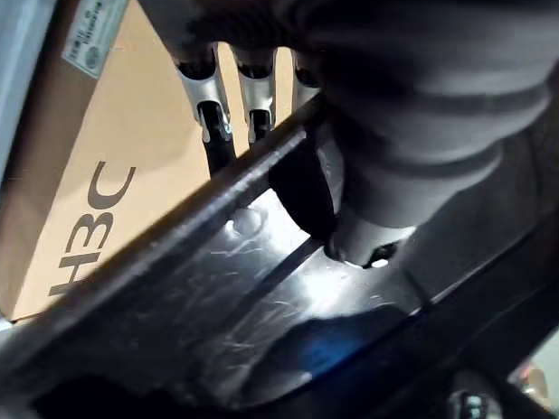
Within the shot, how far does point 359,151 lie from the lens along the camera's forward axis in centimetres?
6.4

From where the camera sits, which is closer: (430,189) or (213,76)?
(430,189)

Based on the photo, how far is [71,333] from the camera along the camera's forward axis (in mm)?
72

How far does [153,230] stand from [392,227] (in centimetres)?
6.6

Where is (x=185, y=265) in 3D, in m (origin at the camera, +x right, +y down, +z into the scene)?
(-0.027, 0.016, 0.081)

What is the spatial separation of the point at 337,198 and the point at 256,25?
1.86 inches

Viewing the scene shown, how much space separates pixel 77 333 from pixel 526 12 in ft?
0.357

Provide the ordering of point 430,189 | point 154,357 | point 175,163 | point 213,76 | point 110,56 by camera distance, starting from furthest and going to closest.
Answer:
point 175,163 → point 110,56 → point 213,76 → point 154,357 → point 430,189

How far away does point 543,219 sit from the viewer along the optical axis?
0.485 ft

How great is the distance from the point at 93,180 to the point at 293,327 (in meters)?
0.229

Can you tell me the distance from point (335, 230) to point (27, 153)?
0.913 ft

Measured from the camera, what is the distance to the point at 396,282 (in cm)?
12.7

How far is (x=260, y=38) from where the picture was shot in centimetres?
7.5

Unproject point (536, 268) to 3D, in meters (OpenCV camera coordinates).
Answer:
(0.142, 0.033, 0.149)

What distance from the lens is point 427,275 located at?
0.135m

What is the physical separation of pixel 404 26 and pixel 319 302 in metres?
0.094

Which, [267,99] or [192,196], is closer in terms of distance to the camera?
[192,196]

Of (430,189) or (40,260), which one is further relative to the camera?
(40,260)

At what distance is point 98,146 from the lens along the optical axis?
0.240m

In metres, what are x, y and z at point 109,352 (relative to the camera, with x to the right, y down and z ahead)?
(-0.048, 0.041, 0.079)

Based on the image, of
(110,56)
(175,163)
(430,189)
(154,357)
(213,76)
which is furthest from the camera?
(175,163)

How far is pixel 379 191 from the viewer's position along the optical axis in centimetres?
6.7

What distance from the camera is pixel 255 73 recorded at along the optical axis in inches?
4.50
